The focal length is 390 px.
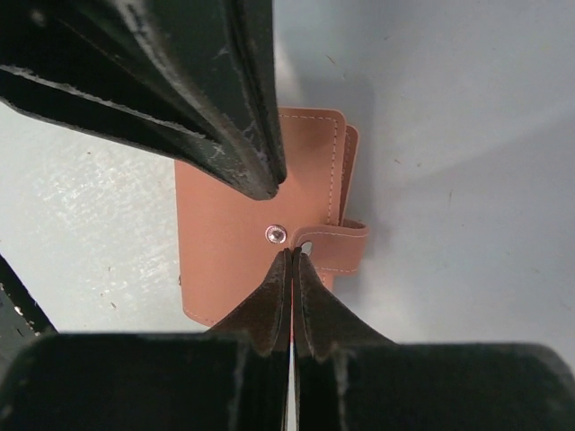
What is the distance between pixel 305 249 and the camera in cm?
15.3

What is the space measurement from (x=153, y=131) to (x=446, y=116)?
0.352ft

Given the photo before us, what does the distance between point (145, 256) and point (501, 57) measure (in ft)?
0.618

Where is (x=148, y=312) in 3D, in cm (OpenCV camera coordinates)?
(-8.0, 5.7, 22.6)

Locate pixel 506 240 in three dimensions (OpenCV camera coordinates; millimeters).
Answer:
(92, 10, 160)

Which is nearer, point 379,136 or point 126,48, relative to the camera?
point 126,48

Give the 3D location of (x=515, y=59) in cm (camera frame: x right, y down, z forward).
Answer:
(8.2, -5.6, 13.6)

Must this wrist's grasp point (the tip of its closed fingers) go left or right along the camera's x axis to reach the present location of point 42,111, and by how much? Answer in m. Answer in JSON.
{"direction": "left", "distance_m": 0.062}

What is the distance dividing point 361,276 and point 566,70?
0.113 metres

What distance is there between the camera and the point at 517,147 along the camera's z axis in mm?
146

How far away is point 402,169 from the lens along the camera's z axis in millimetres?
160

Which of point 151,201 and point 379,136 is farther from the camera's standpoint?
point 151,201

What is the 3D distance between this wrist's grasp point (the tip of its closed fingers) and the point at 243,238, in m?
0.027

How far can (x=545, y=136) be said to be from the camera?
0.142 meters

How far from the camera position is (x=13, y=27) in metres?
0.068

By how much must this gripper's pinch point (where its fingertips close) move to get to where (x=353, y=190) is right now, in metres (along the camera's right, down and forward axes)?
(0.027, -0.028, 0.019)

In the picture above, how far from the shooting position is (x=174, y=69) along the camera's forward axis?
61 millimetres

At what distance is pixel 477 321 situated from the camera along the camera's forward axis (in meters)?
0.176

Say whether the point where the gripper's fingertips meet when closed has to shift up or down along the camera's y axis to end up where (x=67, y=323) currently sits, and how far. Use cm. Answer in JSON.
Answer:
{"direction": "down", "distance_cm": 5.2}

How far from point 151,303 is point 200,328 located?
0.032 metres

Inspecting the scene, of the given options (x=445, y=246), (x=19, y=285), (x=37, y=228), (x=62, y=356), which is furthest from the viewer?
(x=19, y=285)

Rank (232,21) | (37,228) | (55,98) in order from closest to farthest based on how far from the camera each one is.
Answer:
(232,21)
(55,98)
(37,228)

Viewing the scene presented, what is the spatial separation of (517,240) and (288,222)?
9.6 centimetres

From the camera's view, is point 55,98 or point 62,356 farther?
point 55,98

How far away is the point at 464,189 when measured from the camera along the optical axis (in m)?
0.156

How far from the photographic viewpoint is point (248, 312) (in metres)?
0.088

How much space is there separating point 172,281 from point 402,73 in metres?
0.155
